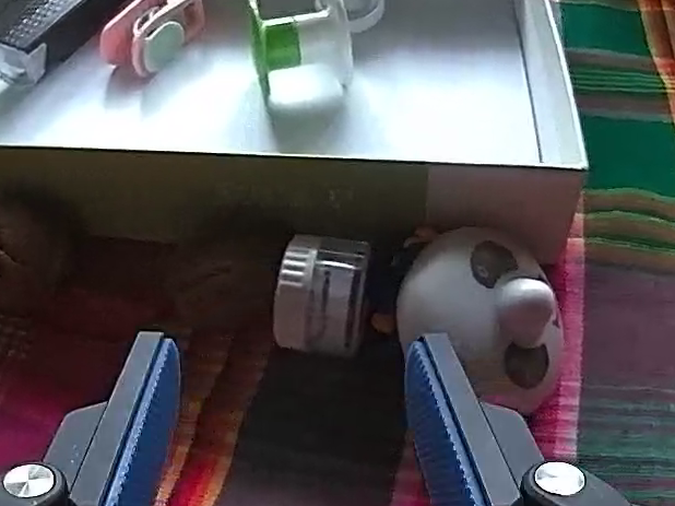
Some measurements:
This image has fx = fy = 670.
(1) If the black bike light located at (48, 24) were shoved to the left across the picture, would it head toward the edge or the middle?
Solution: the edge
(2) If the black bike light located at (48, 24) and the white round toy located at (480, 315) were lined up directly in front of the lens without changing how far each is from it, which would be at least partly hidden, the white round toy located at (480, 315) or the black bike light located at (48, 24)?
Solution: the black bike light
(3) If someone pokes the right side of the black bike light located at (48, 24) from the camera's perspective, does it slide farther or closer with respect to the small silver jar located at (319, 294)?
Solution: farther
(4) Pushing the white round toy located at (480, 315) from its right side in the image, would it travel toward the middle or the edge of the photo?
Solution: the middle
(5) If this were one lens of a stereo pair, which would show the larger disparity between left and right images: the small silver jar located at (319, 294) or the pink clip located at (152, 24)?
Solution: the small silver jar
(6) If this shot were displayed unmirrored, unlike a selfie preview, is the green spool located at (293, 50) on the left or right of the brown walnut-like ball located at (22, 243)?
Solution: right
